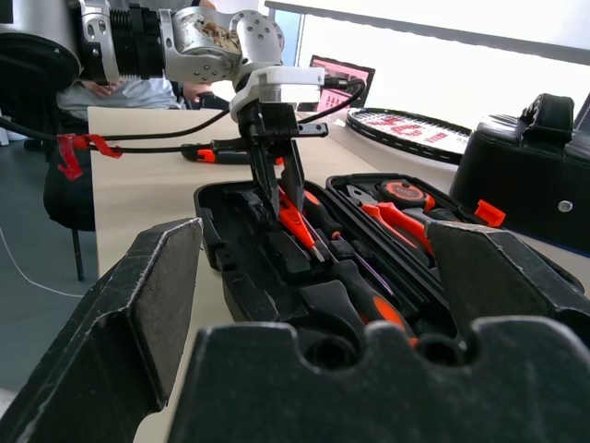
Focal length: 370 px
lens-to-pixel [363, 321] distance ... 23.5 centimetres
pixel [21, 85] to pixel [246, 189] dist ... 19.4 centimetres
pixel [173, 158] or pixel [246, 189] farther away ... Pixel [173, 158]
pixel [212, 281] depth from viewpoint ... 28.2 centimetres
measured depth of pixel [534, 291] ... 6.1 centimetres
